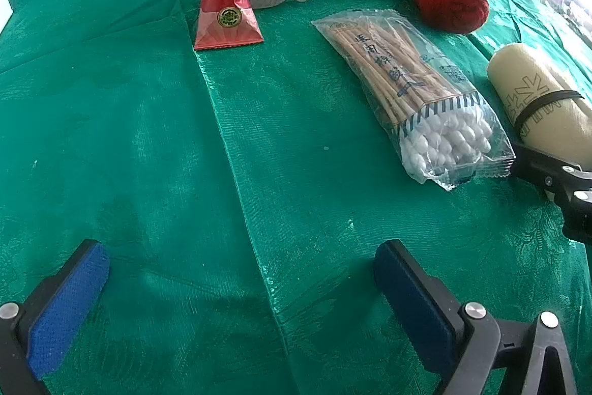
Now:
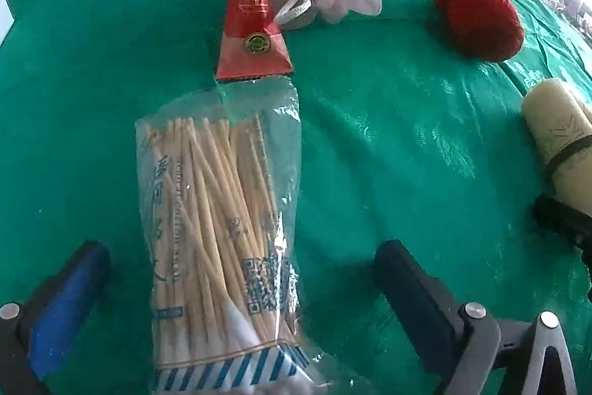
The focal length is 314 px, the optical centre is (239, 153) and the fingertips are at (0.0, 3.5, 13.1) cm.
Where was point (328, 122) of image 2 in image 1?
[296, 83]
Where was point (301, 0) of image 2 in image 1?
out of view
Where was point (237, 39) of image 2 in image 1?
[212, 14]
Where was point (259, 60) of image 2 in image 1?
[232, 32]
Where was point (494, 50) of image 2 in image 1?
[458, 22]
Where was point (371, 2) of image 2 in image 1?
out of view
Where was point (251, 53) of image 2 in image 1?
[224, 25]
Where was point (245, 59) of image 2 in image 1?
[219, 31]
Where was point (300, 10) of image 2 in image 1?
out of view
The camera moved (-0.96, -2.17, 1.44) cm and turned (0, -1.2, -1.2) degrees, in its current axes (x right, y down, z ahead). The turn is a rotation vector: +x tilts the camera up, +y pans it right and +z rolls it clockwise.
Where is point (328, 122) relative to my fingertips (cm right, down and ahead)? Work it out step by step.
Same point in image 1: (296, 83)
Lens distortion: small
With the camera's turn undone = (296, 83) rotated by (0, 1.2, 1.2) degrees = (304, 84)
Disparity in y = 84 - 122 = -38 px
Pixels from centre = 84 - 153 = -69 px
Depth = (focal length × move down - pixels from centre × move ahead) / disparity = (314 × (-2.17) - (-69) × 1.44) / (-38) = (-681.38 - (-99.36)) / (-38) = -582.02 / (-38) = 15.3 cm
Right of the camera ≈ 4.5 cm
Down from the camera ≈ -1.5 cm
Offset = (right, down, depth) - fingertips = (4.5, -1.5, 15.3) - (0.0, 3.5, 13.1) = (4.5, -5.0, 2.2) cm
Would closing now pinch that exact spot? no
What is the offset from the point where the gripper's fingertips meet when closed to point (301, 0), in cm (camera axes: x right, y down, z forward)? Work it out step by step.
Same point in image 1: out of view, so can't triangulate
Estimated depth ≈ 14.6 cm
Right of the camera ≈ 3.2 cm
Down from the camera ≈ -7.9 cm
Offset = (right, down, depth) - fingertips = (3.2, -7.9, 14.6) - (0.0, 3.5, 13.1) = (3.2, -11.4, 1.5) cm
Would closing now pinch that exact spot? no
